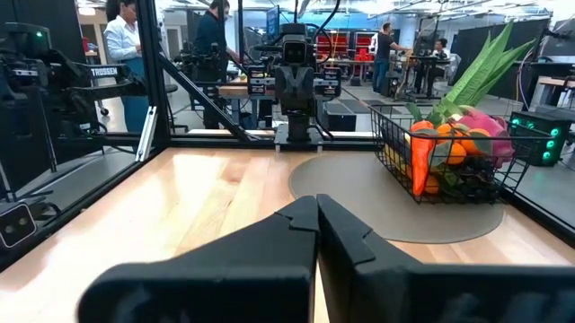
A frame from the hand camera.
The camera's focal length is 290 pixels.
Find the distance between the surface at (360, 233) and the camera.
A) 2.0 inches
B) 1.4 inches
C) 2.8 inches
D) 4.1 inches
C)
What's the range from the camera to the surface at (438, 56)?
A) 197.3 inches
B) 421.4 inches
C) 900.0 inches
A)
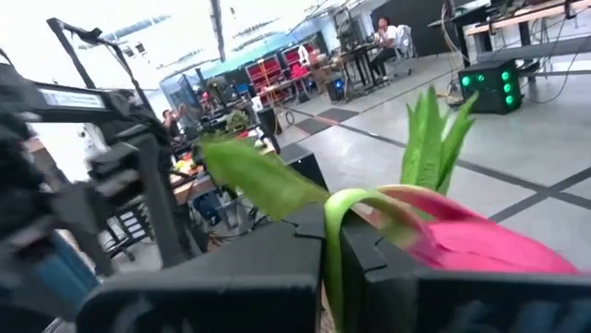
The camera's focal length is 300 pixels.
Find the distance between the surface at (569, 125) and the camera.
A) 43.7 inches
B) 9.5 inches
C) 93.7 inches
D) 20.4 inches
C)
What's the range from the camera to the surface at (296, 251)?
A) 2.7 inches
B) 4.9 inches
A)
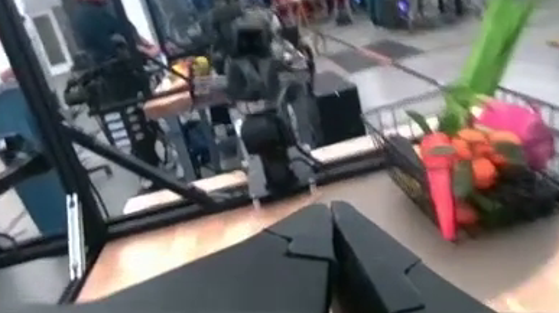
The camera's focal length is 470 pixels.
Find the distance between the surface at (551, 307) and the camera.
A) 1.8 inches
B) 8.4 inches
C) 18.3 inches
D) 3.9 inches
C)
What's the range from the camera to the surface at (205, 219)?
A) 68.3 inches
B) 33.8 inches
B)
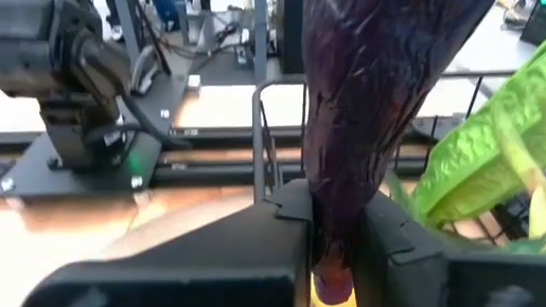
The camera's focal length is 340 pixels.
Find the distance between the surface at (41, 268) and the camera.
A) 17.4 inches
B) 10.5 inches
B)
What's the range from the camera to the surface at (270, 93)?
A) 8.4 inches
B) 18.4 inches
B)
